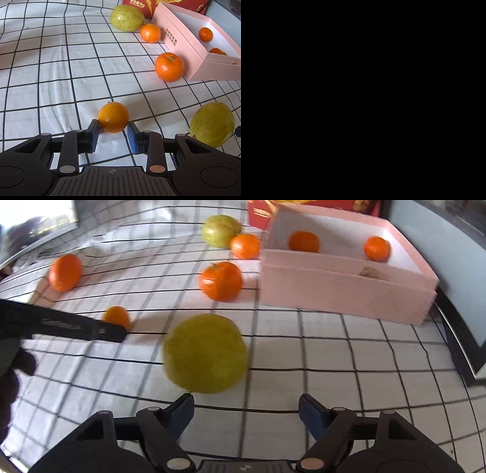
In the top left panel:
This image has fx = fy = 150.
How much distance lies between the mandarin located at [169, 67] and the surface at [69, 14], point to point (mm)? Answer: 257 millimetres
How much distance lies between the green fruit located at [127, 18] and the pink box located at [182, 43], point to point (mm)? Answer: 115 millimetres
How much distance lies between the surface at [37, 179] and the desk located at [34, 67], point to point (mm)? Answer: 192 millimetres
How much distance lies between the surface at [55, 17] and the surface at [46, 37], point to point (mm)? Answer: 84 millimetres
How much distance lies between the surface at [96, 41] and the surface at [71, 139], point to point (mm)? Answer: 218 millimetres
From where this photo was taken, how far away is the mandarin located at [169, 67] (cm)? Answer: 21.3 centimetres
